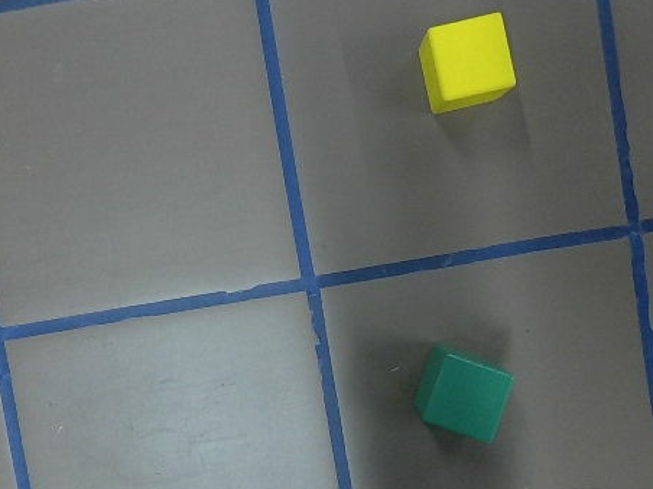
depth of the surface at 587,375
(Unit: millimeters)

499 millimeters

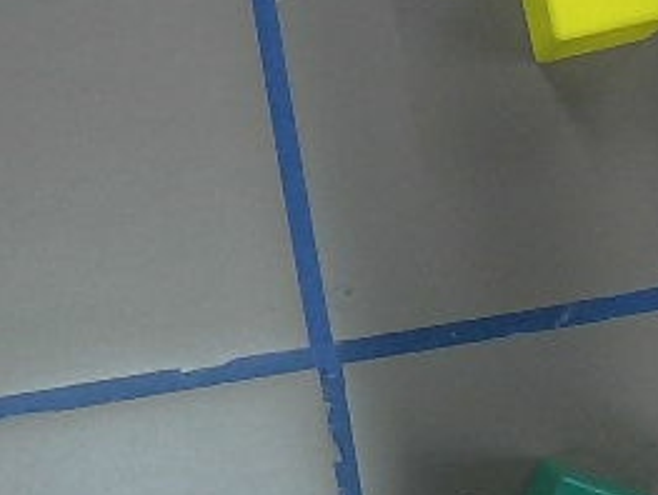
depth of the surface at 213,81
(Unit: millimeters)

499 millimeters

